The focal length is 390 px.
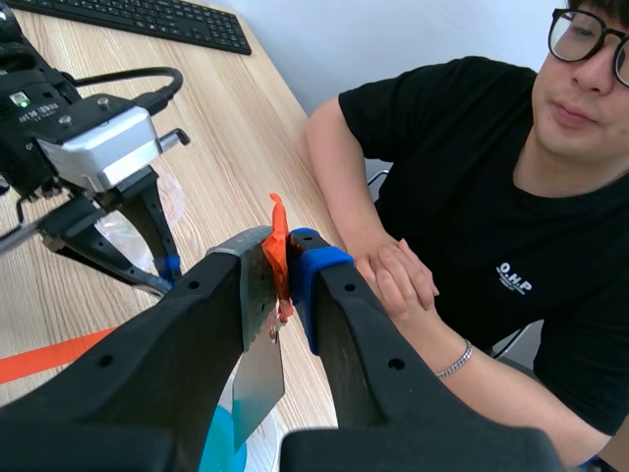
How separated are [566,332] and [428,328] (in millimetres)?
209

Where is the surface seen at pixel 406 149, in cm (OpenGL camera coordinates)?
(14.1, 13.6, -62.9)

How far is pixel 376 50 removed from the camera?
852 millimetres

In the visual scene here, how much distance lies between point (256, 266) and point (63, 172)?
152mm

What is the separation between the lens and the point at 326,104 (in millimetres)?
662

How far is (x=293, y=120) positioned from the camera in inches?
27.97

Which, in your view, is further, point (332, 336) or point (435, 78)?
point (435, 78)

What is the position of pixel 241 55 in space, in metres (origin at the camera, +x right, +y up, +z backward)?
(-0.155, 0.350, -0.753)

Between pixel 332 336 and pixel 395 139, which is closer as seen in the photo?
pixel 332 336

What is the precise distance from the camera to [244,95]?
0.679 metres

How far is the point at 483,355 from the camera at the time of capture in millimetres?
501

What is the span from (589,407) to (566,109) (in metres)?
0.374

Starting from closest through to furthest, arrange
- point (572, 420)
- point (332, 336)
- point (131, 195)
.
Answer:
point (332, 336)
point (131, 195)
point (572, 420)

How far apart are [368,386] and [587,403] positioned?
577 millimetres

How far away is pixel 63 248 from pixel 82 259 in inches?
0.62

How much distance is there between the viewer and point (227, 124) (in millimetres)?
614

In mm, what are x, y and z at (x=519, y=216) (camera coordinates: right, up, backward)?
(279, 23, -534)

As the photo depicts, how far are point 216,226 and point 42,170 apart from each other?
0.267 metres

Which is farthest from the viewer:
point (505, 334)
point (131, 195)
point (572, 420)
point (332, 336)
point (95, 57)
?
point (505, 334)

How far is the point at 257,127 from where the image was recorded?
64.7cm

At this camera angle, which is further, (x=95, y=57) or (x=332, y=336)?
(x=95, y=57)

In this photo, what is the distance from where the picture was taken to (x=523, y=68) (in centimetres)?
54.7

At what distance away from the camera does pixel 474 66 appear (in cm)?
56.2
